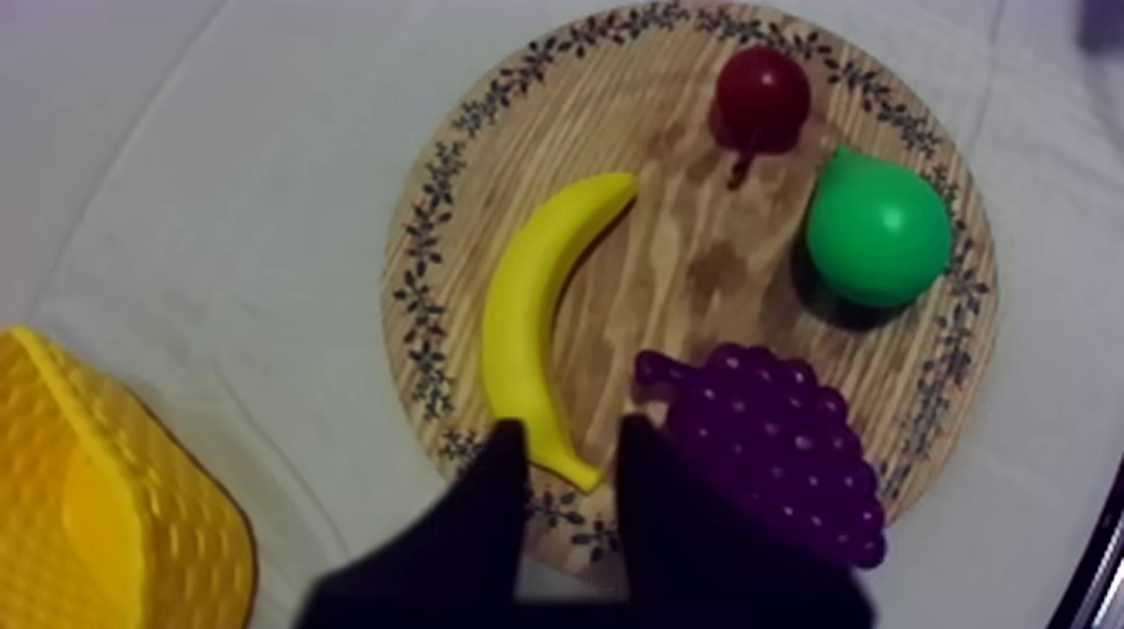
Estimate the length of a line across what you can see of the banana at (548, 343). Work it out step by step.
True size: about 13.4 cm
Edge pixels: (533, 461), (568, 187)
Size in pixels = sqrt((568 - 533)^2 + (461 - 187)^2) = 276 px
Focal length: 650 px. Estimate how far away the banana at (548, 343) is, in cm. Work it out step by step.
Depth = focal length * true size / size in pixels = 650 * 13.4 / 276 = 31.6 cm
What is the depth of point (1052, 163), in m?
0.295
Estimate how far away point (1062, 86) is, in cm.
30.3
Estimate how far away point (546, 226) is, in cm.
31.3
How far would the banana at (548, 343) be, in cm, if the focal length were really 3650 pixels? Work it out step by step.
Depth = focal length * true size / size in pixels = 3650 * 13.4 / 276 = 177.2 cm
